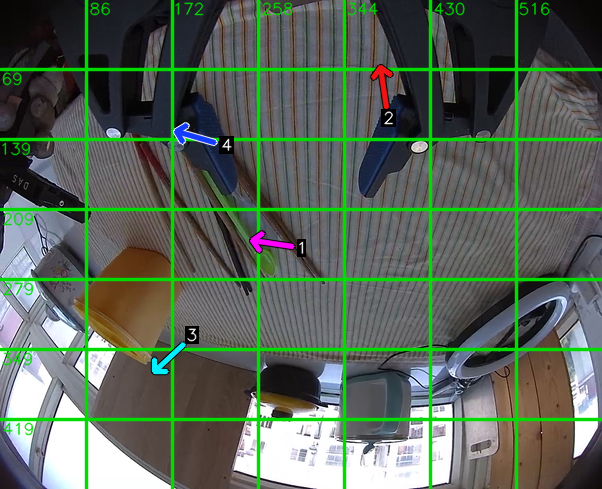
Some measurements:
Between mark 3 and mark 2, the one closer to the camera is mark 2.
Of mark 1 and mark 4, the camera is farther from mark 1.
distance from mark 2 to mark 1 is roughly 20 cm
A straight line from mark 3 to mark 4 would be 77 cm long.
